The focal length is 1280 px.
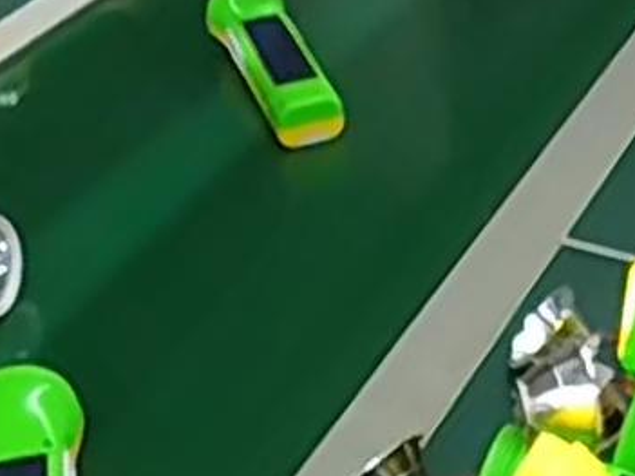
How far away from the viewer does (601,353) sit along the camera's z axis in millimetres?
565

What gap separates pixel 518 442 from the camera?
48.8 cm

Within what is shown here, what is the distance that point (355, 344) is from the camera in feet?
3.207

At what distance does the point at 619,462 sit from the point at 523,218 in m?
0.225

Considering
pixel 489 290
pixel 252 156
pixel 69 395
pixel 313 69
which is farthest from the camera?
pixel 252 156

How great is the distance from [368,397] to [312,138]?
0.825ft

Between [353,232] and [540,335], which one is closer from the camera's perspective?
[540,335]

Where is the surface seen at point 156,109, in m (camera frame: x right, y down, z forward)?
(-0.124, -0.099, 0.977)

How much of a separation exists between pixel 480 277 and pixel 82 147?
1.455 ft

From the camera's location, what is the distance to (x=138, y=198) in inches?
38.59

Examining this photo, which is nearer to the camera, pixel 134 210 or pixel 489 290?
pixel 489 290

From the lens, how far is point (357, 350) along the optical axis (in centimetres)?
97.9

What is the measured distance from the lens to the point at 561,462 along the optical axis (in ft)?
1.433

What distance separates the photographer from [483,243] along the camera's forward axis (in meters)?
0.671

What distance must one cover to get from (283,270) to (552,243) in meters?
0.332

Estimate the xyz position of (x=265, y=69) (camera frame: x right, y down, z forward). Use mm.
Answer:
(-33, -106, 806)

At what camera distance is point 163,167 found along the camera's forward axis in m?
0.977

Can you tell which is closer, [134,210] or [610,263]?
[610,263]

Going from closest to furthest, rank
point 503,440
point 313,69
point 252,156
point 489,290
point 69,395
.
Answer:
1. point 503,440
2. point 69,395
3. point 489,290
4. point 313,69
5. point 252,156

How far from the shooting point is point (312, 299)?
975 mm

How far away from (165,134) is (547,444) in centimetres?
58.7

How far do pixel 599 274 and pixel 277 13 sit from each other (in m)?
0.317

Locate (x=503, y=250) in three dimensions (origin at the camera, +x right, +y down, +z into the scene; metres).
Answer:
(0.096, 0.006, 0.666)
